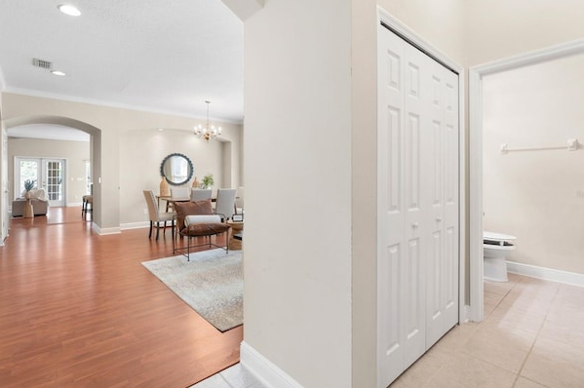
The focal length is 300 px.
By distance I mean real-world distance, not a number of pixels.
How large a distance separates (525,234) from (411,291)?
2.81 metres

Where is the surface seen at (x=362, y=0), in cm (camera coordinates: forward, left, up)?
(130, -31, 86)

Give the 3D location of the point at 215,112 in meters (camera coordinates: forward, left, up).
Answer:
(7.38, 1.87, 2.01)

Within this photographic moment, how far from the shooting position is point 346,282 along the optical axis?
1.30m

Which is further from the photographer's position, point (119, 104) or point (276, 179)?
point (119, 104)

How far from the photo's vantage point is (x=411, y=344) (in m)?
1.83

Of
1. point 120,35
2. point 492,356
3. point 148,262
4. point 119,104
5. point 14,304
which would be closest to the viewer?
point 492,356

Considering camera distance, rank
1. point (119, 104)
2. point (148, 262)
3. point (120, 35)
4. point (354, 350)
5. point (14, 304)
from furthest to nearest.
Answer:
point (119, 104) > point (148, 262) > point (120, 35) > point (14, 304) > point (354, 350)

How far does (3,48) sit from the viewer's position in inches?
151

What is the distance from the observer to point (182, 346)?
2.15m

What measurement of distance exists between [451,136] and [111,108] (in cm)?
675

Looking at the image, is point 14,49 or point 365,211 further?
point 14,49

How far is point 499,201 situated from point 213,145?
23.6 ft

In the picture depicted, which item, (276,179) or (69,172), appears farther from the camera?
(69,172)

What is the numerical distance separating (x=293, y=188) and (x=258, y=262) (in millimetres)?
552

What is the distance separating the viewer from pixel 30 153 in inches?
460

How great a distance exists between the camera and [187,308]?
9.15ft

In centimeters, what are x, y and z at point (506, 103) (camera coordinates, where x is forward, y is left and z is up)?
(372, -275, 115)

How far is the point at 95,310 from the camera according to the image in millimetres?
2730

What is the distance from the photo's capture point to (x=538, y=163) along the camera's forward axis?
3.48 m

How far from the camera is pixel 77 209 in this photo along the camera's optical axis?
1167 centimetres

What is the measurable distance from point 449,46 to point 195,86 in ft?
14.2

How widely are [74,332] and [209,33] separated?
318 centimetres
